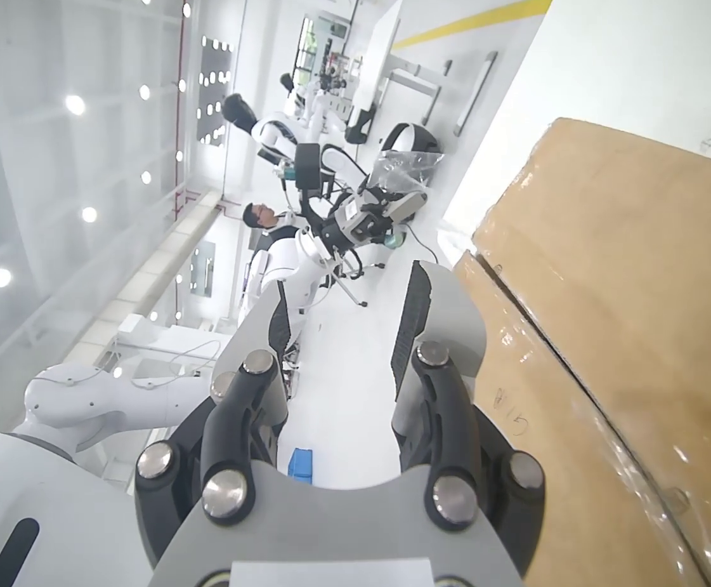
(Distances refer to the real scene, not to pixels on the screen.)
What is the direct line distance between the spot at (369, 457) and the spot at (345, 2)? No need to be exact.
About 6.9 m apart.

Check whether the distance from the camera to the spot at (167, 233) is below 10 m. (yes/no)
yes

In the actual world, the spot at (39, 13) is how far from the spot at (609, 280)? No need to be exact.
Somewhere around 5.5 m.

Which one is more in the foreground, the spot at (345, 2) or the spot at (609, 280)?
I'd say the spot at (609, 280).

what depth is the spot at (369, 457) at
No need to be exact.
The camera is 2.2 m from the spot at (369, 457).

How far from the camera would you say the spot at (39, 13) is? No need to be exact.
I'd estimate 2.8 m.

Checking: how far is the spot at (370, 139) from my camera right now? No need to be exact.
About 3.9 m.

